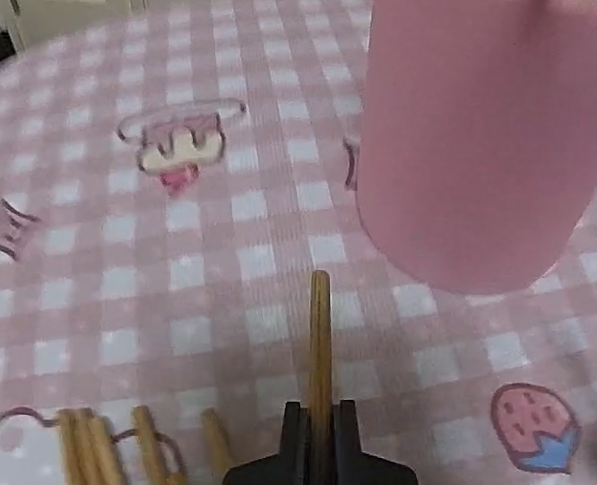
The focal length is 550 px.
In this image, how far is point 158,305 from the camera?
0.17m

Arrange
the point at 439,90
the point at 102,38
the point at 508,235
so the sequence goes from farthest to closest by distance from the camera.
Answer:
the point at 102,38 → the point at 508,235 → the point at 439,90

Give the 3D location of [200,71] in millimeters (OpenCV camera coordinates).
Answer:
(-46, -81, 252)

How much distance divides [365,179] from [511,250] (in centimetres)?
5.3

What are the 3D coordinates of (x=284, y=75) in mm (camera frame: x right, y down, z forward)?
(-7, -76, 247)

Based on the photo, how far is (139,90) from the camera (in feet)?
0.80

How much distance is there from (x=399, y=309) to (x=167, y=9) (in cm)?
22.2

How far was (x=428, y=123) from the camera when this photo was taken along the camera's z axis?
0.13 meters

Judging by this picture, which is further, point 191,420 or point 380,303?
point 380,303

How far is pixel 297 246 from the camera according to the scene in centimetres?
18.9

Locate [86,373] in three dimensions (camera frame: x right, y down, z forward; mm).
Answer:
(-67, 40, 161)

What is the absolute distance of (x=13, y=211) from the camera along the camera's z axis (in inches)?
7.99

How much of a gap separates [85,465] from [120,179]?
0.11m

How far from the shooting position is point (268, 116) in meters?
0.23

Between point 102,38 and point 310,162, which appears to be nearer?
point 310,162

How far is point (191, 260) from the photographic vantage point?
0.611 ft

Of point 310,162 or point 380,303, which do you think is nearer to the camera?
point 380,303

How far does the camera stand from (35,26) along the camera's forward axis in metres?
1.40

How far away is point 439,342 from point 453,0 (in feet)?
0.34

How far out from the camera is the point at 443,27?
0.364ft

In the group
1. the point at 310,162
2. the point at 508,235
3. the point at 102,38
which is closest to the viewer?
the point at 508,235

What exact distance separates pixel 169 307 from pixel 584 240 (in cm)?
15.0

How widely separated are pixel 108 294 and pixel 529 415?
140 millimetres
